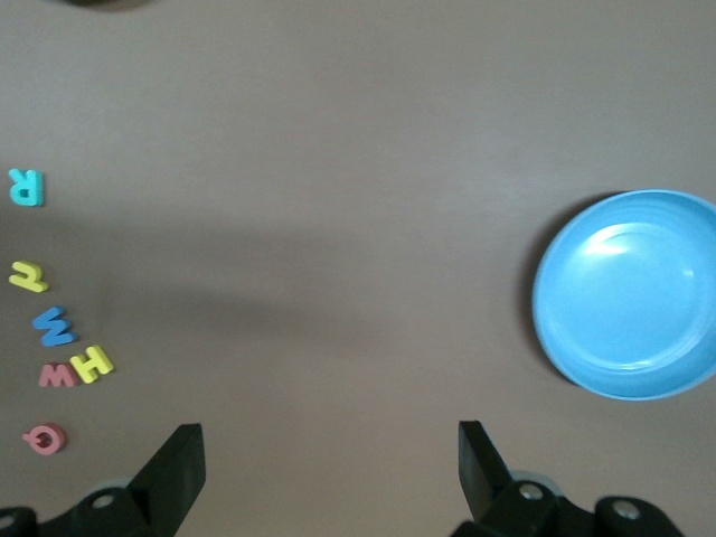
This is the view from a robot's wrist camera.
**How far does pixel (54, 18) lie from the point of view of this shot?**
40 cm from the camera.

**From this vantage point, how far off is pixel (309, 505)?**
I'd say 46 cm.

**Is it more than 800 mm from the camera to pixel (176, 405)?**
no

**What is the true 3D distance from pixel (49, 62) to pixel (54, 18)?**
It comes to 4 cm.

